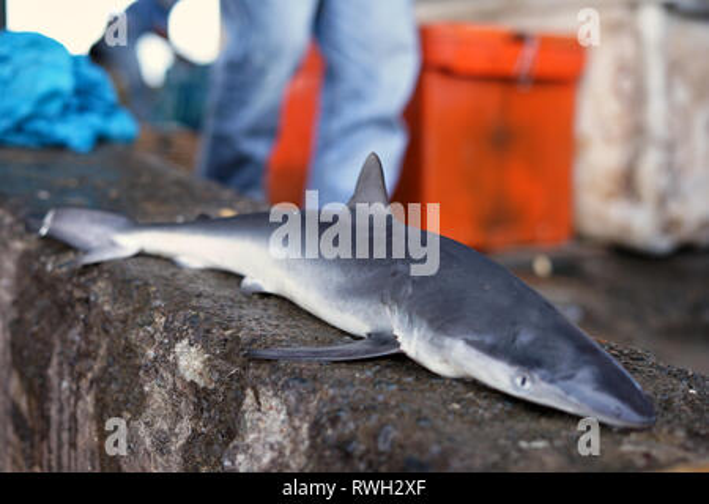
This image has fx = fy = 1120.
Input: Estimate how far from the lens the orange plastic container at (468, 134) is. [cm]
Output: 253.7
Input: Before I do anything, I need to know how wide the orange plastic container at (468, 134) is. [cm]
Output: 68.0
